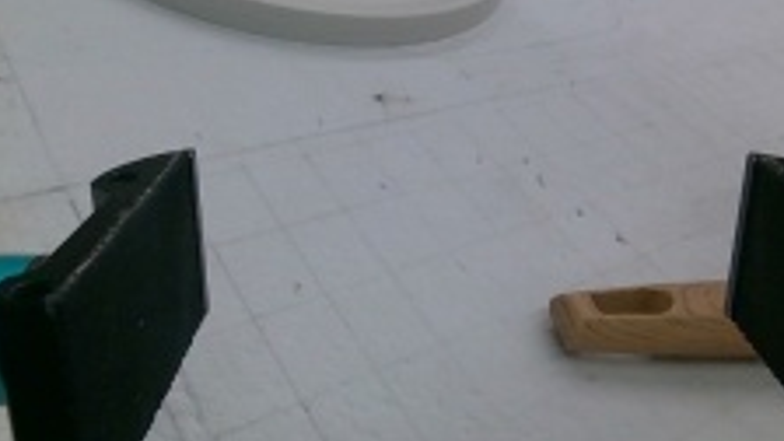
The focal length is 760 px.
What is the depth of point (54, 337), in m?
0.064
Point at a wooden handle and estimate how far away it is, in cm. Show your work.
Location: (642, 320)
Opposite edges: (652, 285), (652, 355)
Apparent size = 355 - 285 = 70 px
True size ≈ 1.8 cm
Distance from the camera = focal length · true size / apparent size = 760 · 1.8 / 70 = 19.5 cm
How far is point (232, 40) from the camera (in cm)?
26.1
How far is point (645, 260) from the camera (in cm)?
23.1
